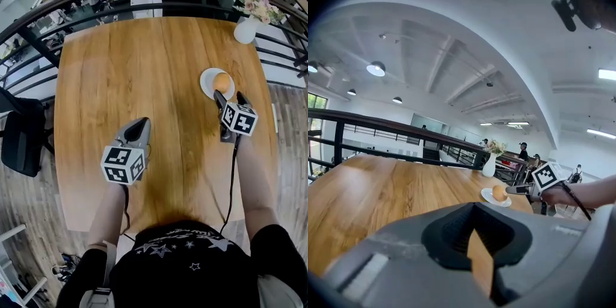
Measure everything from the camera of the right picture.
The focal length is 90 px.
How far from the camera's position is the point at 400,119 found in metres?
4.464

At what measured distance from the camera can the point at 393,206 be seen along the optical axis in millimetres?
197

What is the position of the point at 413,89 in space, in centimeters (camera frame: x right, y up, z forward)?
(-286.3, 369.8, 435.9)

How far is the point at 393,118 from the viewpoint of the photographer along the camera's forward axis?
427.4 cm

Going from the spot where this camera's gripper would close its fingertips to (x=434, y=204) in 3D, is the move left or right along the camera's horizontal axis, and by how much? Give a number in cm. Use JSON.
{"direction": "left", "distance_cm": 10.8}

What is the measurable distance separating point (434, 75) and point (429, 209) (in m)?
4.752

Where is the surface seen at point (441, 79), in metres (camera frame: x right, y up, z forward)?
(-0.990, 3.431, 3.507)

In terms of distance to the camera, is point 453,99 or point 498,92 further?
point 453,99

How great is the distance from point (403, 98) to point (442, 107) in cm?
233.5

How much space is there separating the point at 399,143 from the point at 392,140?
0.409m

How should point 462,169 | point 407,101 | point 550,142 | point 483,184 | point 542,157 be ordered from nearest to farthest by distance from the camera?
point 483,184, point 462,169, point 550,142, point 542,157, point 407,101

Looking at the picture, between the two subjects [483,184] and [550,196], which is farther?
[483,184]

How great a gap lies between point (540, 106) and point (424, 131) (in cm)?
206.0

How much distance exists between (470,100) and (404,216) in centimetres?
524.9

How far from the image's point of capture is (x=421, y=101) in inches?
183.54

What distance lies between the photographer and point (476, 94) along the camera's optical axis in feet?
12.287

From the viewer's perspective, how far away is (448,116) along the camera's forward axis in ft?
17.672

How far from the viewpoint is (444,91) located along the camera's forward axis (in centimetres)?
438.4

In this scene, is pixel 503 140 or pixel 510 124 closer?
pixel 510 124

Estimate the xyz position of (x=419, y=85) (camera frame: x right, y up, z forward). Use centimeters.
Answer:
(-242.5, 379.4, 418.3)

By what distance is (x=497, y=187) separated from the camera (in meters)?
0.390

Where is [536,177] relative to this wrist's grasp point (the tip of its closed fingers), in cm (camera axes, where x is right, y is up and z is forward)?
(20.1, -1.5, 10.3)

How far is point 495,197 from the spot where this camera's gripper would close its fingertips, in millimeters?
321

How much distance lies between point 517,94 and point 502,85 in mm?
614

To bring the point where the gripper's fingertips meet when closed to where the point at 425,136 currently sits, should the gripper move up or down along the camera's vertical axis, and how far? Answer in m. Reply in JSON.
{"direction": "up", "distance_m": 0.188}

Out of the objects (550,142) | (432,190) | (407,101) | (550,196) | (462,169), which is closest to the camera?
(550,196)

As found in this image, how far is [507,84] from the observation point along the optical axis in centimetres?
239.2
